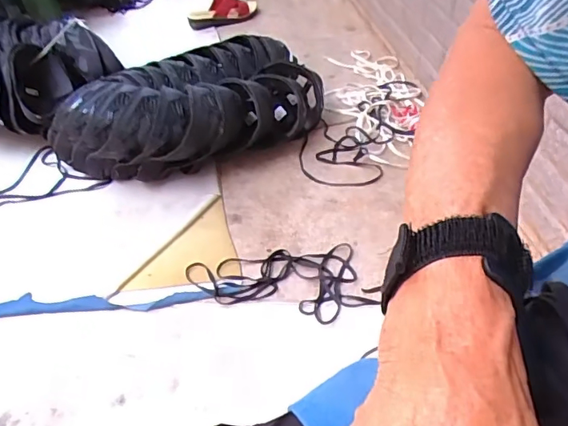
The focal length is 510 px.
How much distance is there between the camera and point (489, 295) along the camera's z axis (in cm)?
18.4

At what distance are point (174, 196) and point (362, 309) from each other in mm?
459

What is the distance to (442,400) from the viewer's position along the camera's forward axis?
0.171 metres

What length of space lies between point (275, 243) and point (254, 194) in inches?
6.56

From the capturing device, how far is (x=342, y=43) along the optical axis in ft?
5.179

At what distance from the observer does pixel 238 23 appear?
1.714 m

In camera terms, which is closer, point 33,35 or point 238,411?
point 238,411

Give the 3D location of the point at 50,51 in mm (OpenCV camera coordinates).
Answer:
(-605, -417, 1313)

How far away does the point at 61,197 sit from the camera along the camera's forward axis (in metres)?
1.089

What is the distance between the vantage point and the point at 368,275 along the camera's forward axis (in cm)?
87.8

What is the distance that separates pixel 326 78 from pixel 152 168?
61.6 cm

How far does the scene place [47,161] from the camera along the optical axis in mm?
1186

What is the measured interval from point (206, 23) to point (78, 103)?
2.569ft

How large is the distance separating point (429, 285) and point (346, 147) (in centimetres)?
98.3

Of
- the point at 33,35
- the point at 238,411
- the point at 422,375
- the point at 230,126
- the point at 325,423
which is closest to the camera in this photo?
the point at 422,375

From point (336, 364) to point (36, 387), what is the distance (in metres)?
0.452

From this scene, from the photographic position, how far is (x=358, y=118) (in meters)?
1.232

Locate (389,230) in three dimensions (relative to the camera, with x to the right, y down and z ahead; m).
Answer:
(0.201, 0.033, 0.971)

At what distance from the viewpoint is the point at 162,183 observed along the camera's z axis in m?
1.078

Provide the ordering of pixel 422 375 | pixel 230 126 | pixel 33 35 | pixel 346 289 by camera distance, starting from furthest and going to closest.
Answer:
1. pixel 33 35
2. pixel 230 126
3. pixel 346 289
4. pixel 422 375

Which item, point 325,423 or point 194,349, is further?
point 194,349

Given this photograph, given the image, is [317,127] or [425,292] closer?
[425,292]

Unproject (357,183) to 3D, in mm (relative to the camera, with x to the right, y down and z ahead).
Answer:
(152, -60, 1051)
